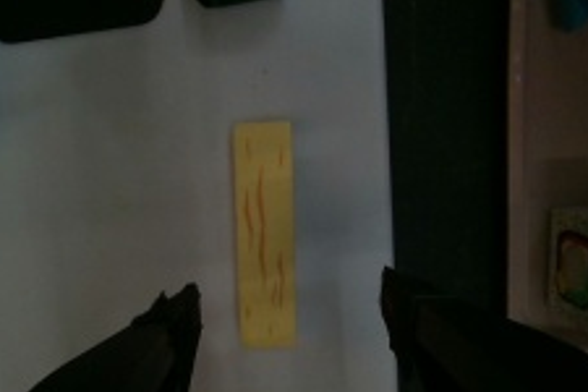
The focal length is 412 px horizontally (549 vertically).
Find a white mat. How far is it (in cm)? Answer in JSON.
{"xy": [92, 202], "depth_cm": 20.1}
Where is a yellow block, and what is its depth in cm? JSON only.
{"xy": [265, 239], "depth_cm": 20.0}
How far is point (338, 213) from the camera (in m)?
0.204
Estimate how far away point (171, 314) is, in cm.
11.7
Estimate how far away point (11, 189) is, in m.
0.200
